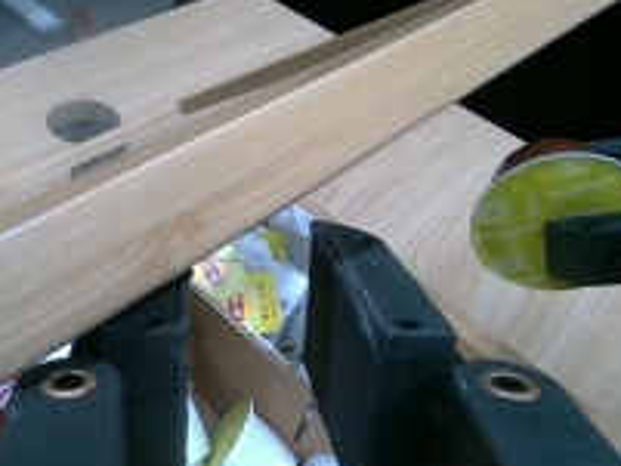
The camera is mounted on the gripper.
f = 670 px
<question>Which of the raised lid at x=146, y=195 or point x=109, y=57 is the shorter distance from the camera?</question>
<answer>The raised lid at x=146, y=195.</answer>
<question>If you measured straight from the raised lid at x=146, y=195 to point x=480, y=233 with a ruler, what would you get? Roughly is fine. Say it as you would aloud.</question>
<answer>Eighteen centimetres.</answer>
<question>What is the depth value of point x=134, y=195? Roughly is fine. Say it as you would aloud.</question>
<answer>Eight centimetres.</answer>
<question>Which is nearest the camera out of point x=480, y=233 and point x=393, y=421?</question>
<answer>Point x=393, y=421.</answer>
